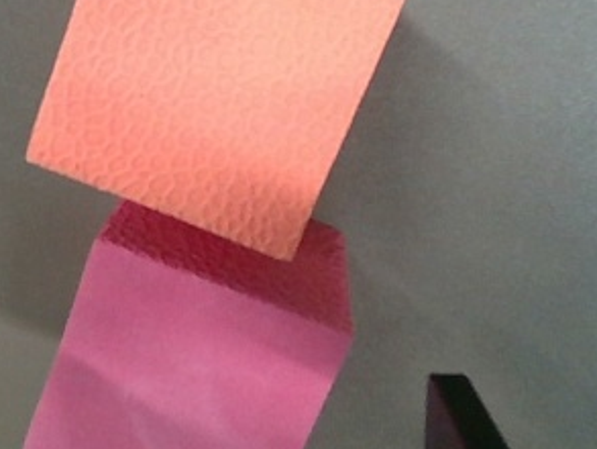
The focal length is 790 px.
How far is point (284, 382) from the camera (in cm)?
17.2
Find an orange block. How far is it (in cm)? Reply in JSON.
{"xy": [219, 56], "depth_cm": 15.5}
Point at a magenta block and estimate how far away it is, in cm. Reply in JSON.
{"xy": [204, 345], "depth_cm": 17.1}
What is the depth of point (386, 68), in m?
0.215
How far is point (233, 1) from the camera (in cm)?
15.3
